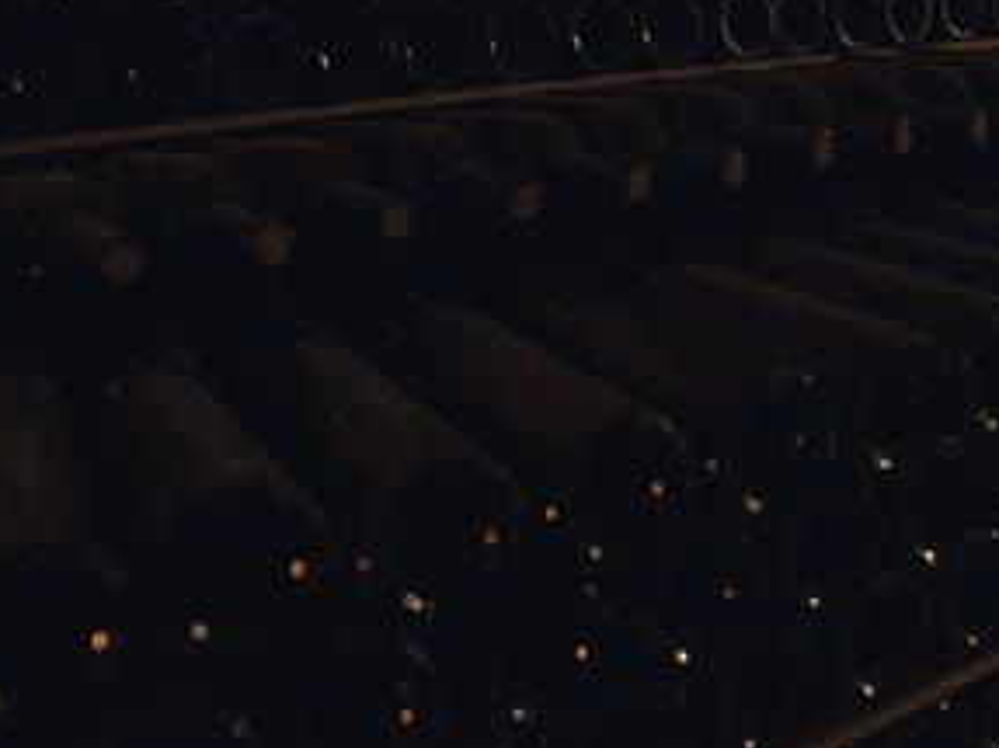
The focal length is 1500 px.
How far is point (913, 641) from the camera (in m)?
0.909
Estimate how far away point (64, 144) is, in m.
0.961
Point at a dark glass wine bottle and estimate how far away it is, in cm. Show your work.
Pixel: (555, 440)
Opposite edges: (408, 307), (666, 537)
Span in pixels = √((666 - 408)² + (537 - 307)²) = 346 px
True span ≈ 17.0 cm
Depth = focal length · true span / span in pixels = 1500 · 17.0 / 346 = 73.7 cm
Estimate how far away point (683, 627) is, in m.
0.796
